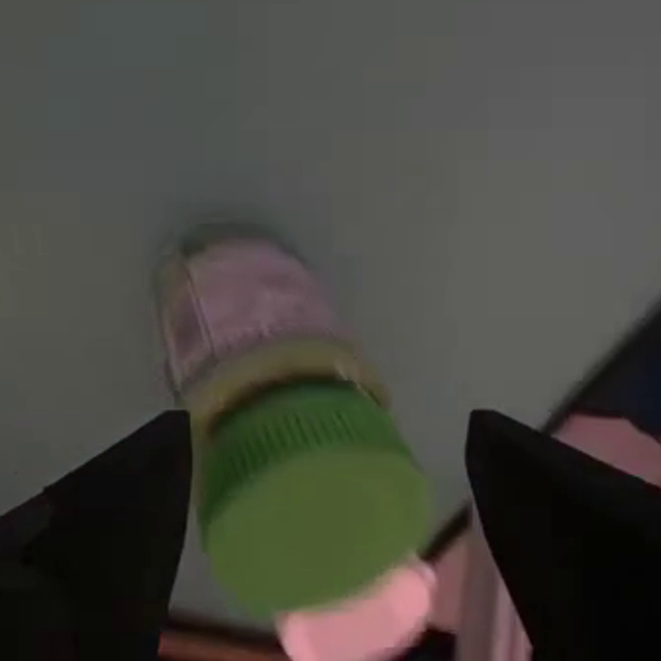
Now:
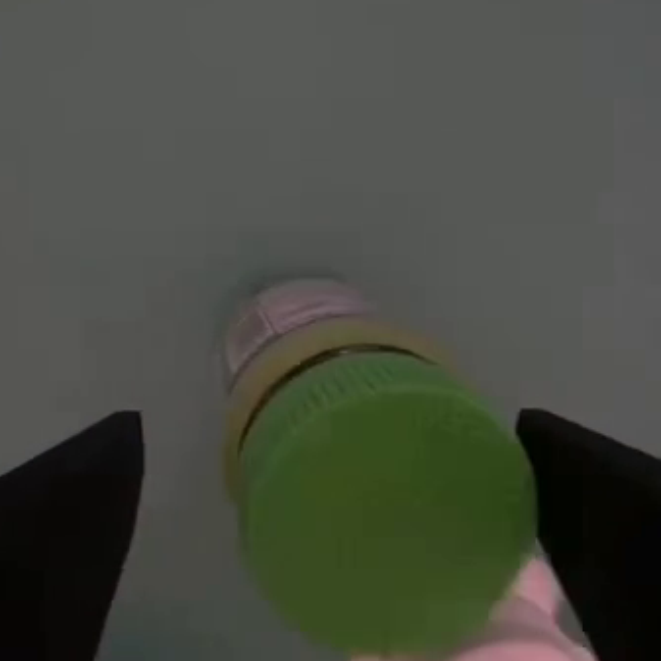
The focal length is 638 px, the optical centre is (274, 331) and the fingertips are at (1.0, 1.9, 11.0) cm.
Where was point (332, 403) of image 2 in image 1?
[297, 456]
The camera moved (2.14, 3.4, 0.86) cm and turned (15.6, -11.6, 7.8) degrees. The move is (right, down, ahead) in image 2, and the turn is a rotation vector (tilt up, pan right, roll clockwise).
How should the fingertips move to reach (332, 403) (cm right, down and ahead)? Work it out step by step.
Match in image 1: (297, 456)
Lens distortion: small
With the camera's turn undone = (297, 456) rotated by (-15.6, 11.6, -7.8) degrees = (471, 645)
Disparity in y = 645 − 403 = 242 px
Pixels from centre = 645 − 331 = 314 px
Depth = (focal length × move down − pixels from centre × move ahead) ÷ disparity = (638 × 3.4 − 314 × 0.86) ÷ 242 = (2169.2 − 270.04) ÷ 242 = 1899.16 ÷ 242 = 7.8 cm
Right of the camera = (x − centre x) × depth ÷ focal length = (332 − 274) × 7.8 ÷ 638 = 0.7 cm
Down from the camera = (y − centre y) × depth ÷ focal length = (403 − 331) × 7.8 ÷ 638 = 0.9 cm
Offset = (right, down, depth) − fingertips = (0.7, 0.9, 7.8) − (1.0, 1.9, 11.0) = (-0.3, -1.0, -3.2) cm
Between the fingers? no
